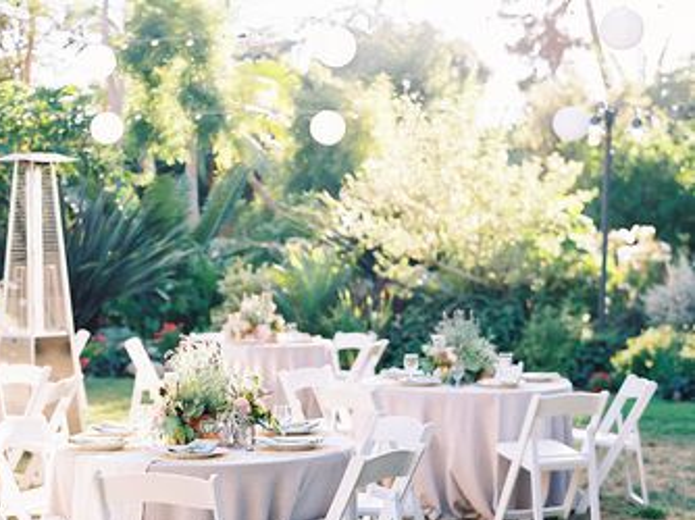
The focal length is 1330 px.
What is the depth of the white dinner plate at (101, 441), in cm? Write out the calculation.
Edge pixels: (69, 442), (126, 444)
Actual span ≈ 24.5 cm
Span in pixels = sqrt((126 - 69)^2 + (444 - 442)^2) = 57 px
Depth = focal length * actual span / span in pixels = 1330 * 24.5 / 57 = 571.7 cm
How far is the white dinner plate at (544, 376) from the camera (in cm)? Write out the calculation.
Edge pixels: (522, 376), (562, 376)
Actual span ≈ 26.7 cm
Span in pixels = 562 - 522 = 40 px
Depth = focal length * actual span / span in pixels = 1330 * 26.7 / 40 = 887.8 cm
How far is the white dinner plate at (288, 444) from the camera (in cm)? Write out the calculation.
Edge pixels: (255, 444), (321, 444)
Actual span ≈ 27.8 cm
Span in pixels = 321 - 255 = 66 px
Depth = focal length * actual span / span in pixels = 1330 * 27.8 / 66 = 560.2 cm
